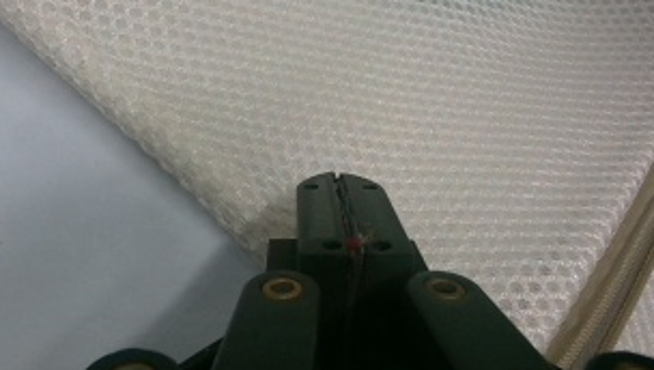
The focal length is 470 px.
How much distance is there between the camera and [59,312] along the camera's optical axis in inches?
3.73

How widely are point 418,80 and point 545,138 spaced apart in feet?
0.138

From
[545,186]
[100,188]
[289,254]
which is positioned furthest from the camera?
[545,186]

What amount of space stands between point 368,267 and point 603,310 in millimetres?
85

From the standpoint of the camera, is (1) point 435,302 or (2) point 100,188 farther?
(2) point 100,188

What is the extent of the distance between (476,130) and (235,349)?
0.351 feet

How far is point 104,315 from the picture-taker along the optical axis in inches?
3.81

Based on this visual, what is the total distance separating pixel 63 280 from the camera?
0.098 metres

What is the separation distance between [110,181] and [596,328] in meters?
0.128

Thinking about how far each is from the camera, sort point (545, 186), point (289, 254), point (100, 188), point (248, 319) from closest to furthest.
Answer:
point (248, 319) < point (289, 254) < point (100, 188) < point (545, 186)

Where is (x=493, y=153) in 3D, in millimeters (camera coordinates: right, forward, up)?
(47, 137, 9)

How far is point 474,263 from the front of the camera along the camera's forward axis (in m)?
0.116

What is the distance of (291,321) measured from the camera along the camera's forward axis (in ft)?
0.198

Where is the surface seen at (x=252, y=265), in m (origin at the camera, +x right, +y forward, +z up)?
(-0.018, 0.109, -0.019)

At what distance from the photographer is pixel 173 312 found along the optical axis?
101mm

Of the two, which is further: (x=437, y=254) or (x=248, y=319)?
(x=437, y=254)

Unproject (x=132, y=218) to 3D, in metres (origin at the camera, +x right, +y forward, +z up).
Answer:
(-0.046, 0.107, -0.008)

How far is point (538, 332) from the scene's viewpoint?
0.106 m

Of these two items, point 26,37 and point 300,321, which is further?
point 26,37

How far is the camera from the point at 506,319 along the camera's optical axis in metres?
0.063

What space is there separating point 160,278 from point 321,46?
79 mm

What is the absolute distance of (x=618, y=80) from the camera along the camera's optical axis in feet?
0.531
